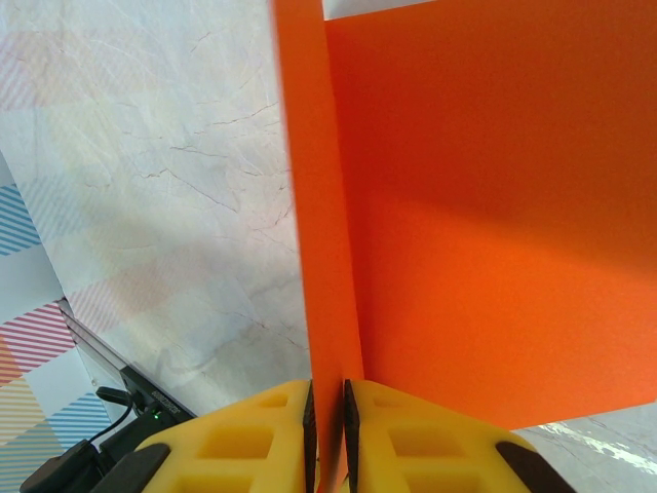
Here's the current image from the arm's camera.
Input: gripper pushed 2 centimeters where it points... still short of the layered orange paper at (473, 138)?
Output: Yes
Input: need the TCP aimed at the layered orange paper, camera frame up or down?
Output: Up
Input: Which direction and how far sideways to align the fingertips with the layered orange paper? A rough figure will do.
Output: Right 4 centimeters
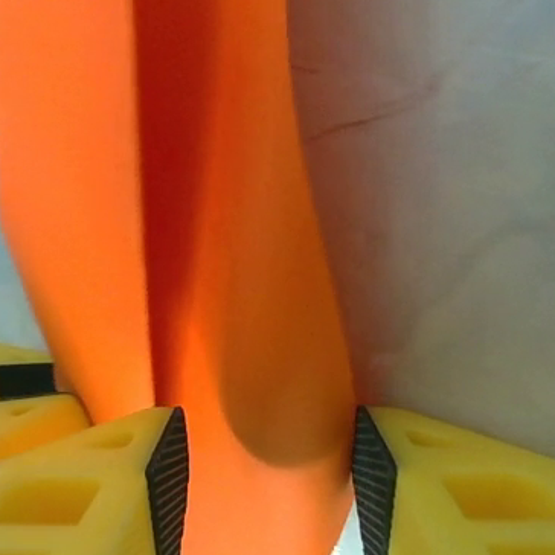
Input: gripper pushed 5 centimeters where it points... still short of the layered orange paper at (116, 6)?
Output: No
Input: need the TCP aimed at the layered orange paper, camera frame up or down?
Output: Up
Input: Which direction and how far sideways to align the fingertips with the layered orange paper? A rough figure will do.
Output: Left 2 centimeters
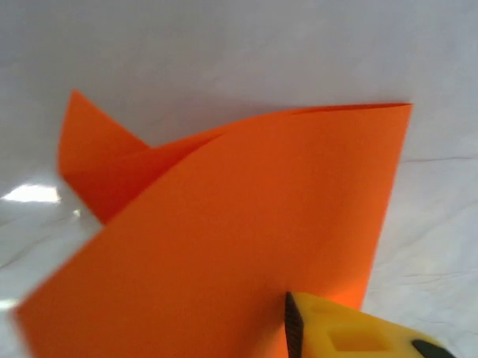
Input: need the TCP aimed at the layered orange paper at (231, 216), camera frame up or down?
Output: Up
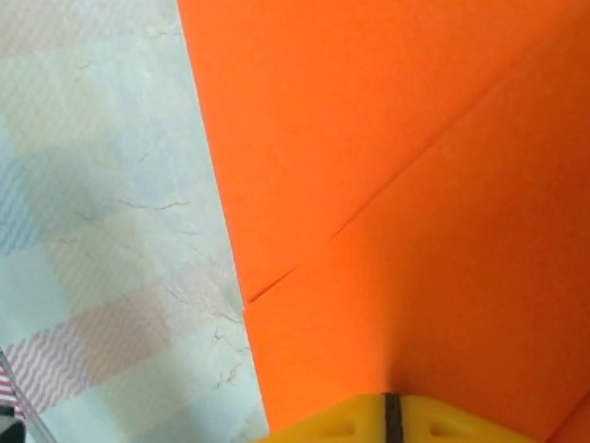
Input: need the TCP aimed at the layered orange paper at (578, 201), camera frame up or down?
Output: Up
